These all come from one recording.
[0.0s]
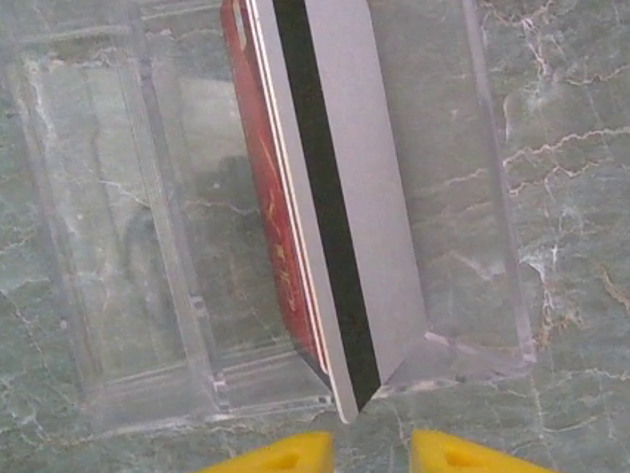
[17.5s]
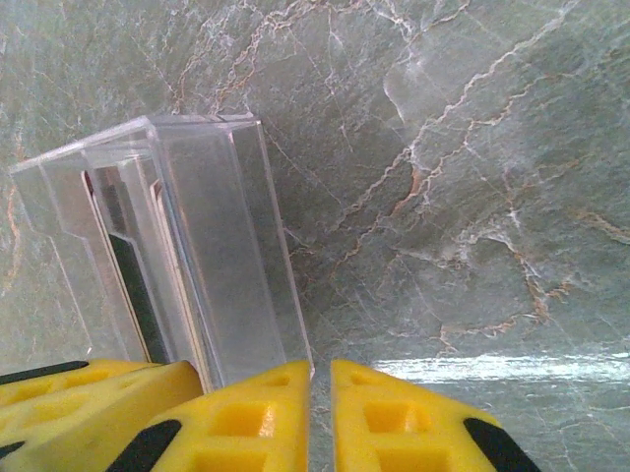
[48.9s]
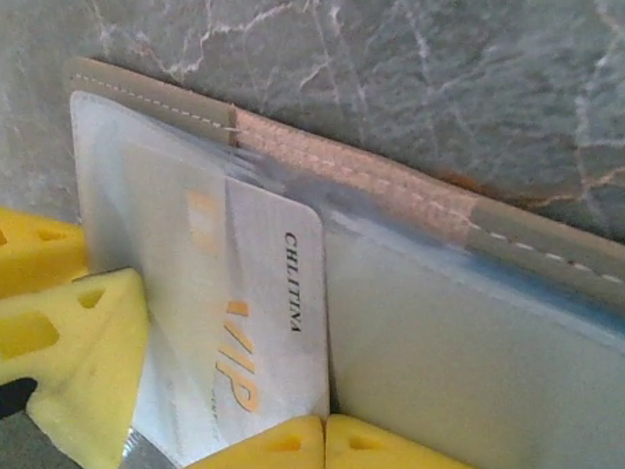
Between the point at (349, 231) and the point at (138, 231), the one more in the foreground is the point at (349, 231).
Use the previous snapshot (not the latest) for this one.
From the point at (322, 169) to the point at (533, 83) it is 0.06 metres.
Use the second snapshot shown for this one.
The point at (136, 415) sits 0.08 metres from the camera.
